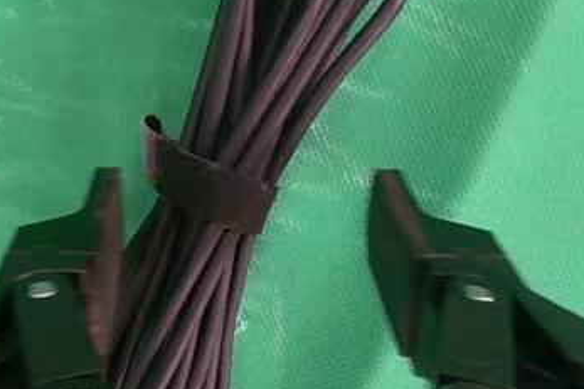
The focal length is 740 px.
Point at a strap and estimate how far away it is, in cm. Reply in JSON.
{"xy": [209, 186], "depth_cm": 15.1}
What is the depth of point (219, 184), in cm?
15.1
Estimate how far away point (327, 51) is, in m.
0.155
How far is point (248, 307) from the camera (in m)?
0.182
